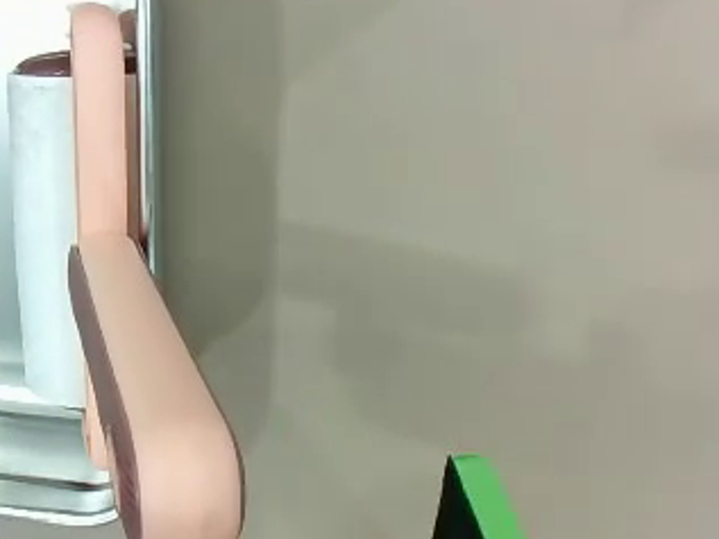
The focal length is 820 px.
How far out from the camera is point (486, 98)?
25.4 centimetres

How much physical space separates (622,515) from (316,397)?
0.13m

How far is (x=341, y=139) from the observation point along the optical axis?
0.26m

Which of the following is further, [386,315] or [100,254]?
[386,315]

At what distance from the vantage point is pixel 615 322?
277 mm

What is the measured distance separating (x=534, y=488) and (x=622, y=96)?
0.14 metres

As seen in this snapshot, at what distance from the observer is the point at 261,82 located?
25.2 cm

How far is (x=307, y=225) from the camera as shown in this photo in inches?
10.50

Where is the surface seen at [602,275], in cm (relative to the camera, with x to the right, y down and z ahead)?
(8.2, 0.2, 27.1)

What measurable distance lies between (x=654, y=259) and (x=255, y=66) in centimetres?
14.6

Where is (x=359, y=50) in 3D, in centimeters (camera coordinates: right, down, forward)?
(0.1, -6.7, 24.9)

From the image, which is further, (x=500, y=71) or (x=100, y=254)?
(x=500, y=71)

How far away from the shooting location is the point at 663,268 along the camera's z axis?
0.27 metres

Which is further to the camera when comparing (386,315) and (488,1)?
(386,315)

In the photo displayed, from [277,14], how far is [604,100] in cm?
10.6

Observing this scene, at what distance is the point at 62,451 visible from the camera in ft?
0.87

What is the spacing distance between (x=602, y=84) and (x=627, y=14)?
24mm

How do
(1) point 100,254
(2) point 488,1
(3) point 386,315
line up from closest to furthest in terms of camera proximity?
(1) point 100,254 < (2) point 488,1 < (3) point 386,315

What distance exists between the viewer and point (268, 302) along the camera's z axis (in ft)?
0.90

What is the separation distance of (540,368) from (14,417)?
18.9cm

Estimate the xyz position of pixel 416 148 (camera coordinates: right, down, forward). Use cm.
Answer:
(1.8, -3.8, 25.8)

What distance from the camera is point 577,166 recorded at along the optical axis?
0.26m

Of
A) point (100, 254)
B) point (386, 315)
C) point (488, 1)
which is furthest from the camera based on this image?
point (386, 315)
